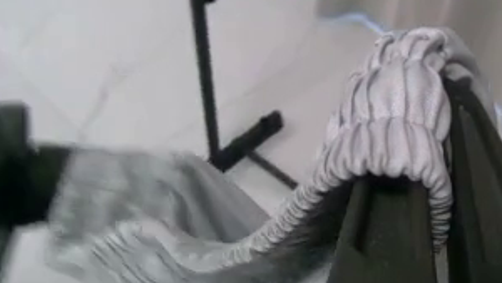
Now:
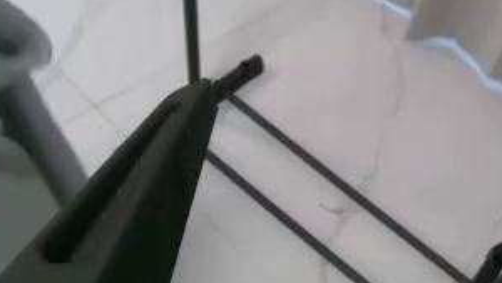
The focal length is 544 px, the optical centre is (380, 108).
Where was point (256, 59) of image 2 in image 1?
[276, 115]
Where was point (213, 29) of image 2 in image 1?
[233, 88]
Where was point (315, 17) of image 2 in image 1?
[333, 70]
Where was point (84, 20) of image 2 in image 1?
[108, 87]
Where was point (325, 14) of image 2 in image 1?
[343, 66]
